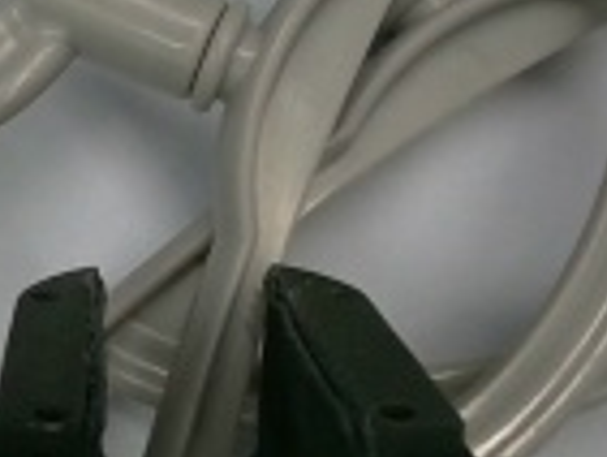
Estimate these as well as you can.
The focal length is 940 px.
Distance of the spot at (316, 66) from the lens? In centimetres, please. The image puts the spot at (316, 66) at a depth of 11.5 cm.
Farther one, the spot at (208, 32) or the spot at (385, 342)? From the camera's viewpoint, the farther of the spot at (208, 32) and the spot at (385, 342) is the spot at (208, 32).
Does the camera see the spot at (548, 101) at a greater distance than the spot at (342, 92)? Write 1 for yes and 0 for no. 1
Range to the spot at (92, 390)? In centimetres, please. Relative to the camera, the spot at (92, 390) sits at a depth of 7.8 cm.
